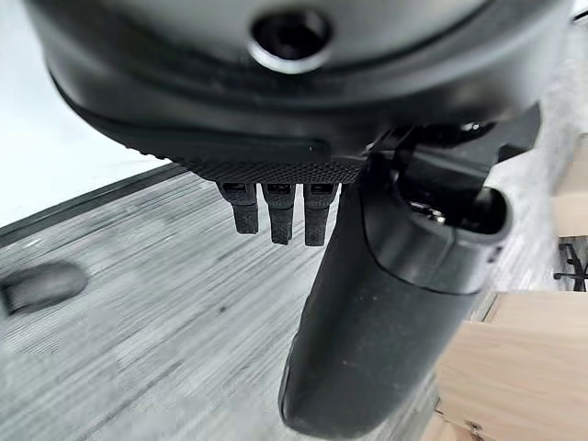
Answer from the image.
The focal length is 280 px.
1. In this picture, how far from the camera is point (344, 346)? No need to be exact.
66 mm.
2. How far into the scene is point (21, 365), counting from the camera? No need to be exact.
449 mm.
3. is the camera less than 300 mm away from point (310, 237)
Yes.
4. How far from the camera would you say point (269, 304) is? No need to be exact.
727 mm.
